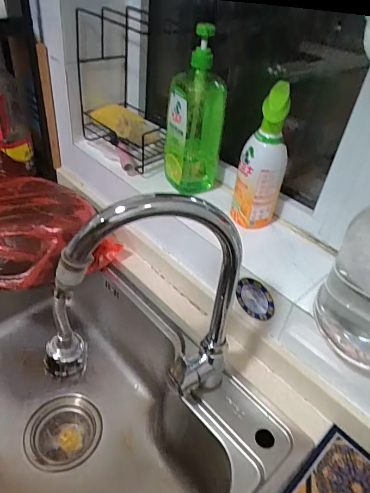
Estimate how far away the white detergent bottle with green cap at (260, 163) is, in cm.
62.6
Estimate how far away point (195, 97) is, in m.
0.672
